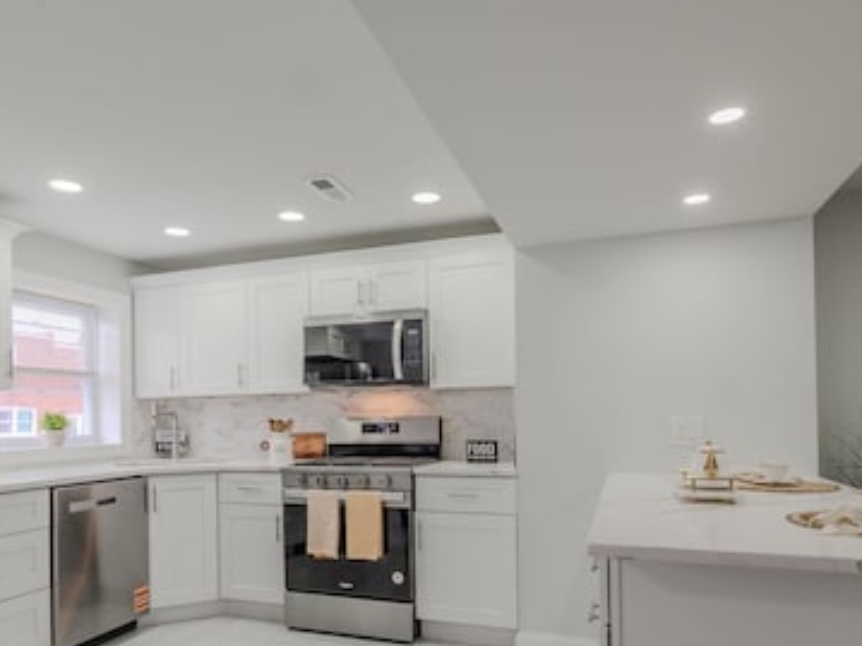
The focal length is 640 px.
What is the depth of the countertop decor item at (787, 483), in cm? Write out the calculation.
Opposite edges: (735, 481), (840, 487)
True size ≈ 37.1 cm
Size in pixels = √((840 - 735)² + (487 - 481)²) = 105 px
Depth = focal length · true size / size in pixels = 640 · 37.1 / 105 = 226.1 cm
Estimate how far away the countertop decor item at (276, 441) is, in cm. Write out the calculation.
Opposite edges: (276, 417), (276, 464)
True size ≈ 31.1 cm
Size in pixels = 464 - 417 = 47 px
Depth = focal length · true size / size in pixels = 640 · 31.1 / 47 = 423.5 cm
